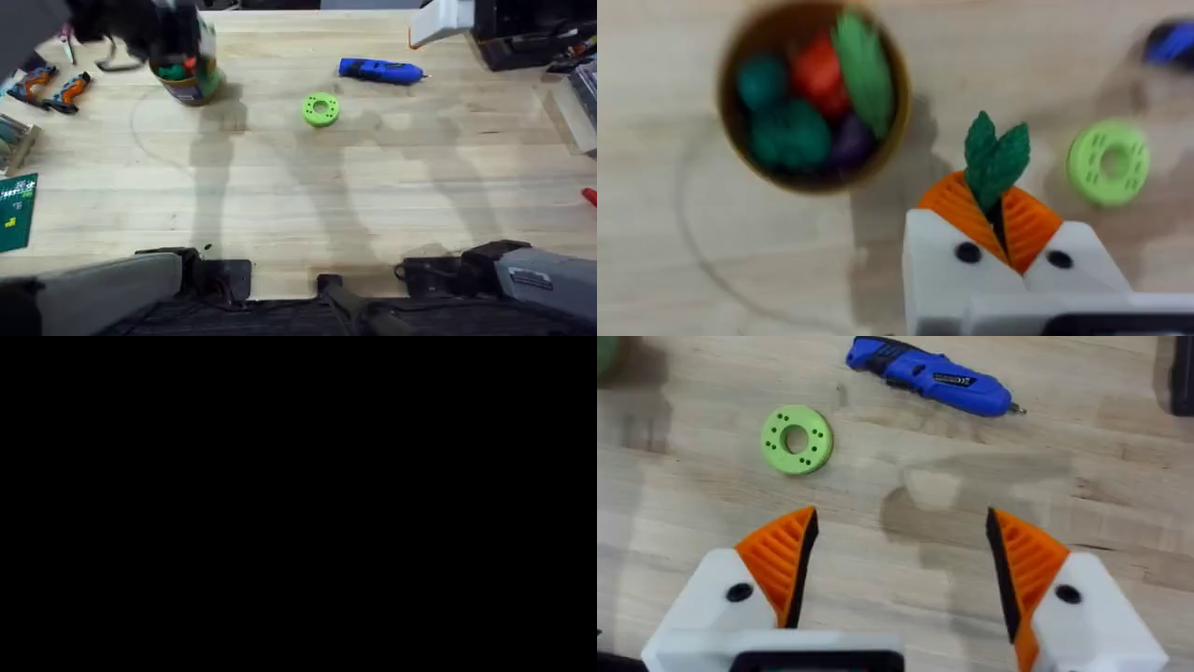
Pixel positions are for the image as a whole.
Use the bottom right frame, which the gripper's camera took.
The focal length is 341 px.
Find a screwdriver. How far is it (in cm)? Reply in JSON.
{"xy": [929, 373], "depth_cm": 40.0}
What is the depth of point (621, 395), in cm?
46.4
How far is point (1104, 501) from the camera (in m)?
0.436
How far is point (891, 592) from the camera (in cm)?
45.7
